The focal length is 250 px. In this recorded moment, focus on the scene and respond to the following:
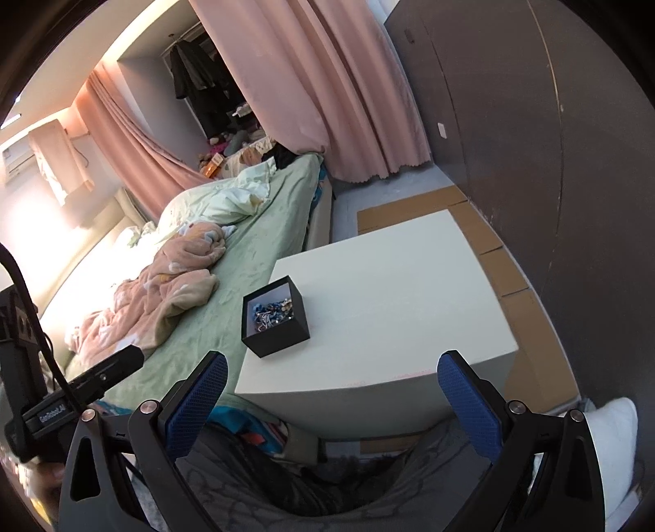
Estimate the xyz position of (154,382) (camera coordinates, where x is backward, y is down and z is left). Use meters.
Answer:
(-0.503, 0.265, 0.461)

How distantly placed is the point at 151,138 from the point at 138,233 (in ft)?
2.950

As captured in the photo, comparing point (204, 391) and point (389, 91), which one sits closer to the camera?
point (204, 391)

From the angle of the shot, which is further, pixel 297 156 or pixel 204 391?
pixel 297 156

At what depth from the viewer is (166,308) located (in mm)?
573

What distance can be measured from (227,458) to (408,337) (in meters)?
0.396

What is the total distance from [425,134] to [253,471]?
2059mm

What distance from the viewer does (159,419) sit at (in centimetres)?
6.1

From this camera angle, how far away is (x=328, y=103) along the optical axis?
4.597 ft

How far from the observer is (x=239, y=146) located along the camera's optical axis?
2189 millimetres

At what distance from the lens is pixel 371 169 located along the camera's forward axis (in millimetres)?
1760

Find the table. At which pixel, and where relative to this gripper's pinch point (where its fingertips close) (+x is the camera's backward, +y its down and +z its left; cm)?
(389,295), offset (-29.1, -1.3, -9.8)

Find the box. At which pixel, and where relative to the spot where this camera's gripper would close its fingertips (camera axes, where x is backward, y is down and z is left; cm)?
(283, 340), offset (-28.4, 6.3, 8.2)

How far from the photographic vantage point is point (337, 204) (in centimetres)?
183.4

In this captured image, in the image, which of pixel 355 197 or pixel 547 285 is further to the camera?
pixel 355 197

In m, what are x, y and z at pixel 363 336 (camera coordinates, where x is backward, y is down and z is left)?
(-0.382, 0.085, -0.050)

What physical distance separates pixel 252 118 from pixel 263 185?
1916 millimetres

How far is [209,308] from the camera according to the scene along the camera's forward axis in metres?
0.623

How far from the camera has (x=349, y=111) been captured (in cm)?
143.6
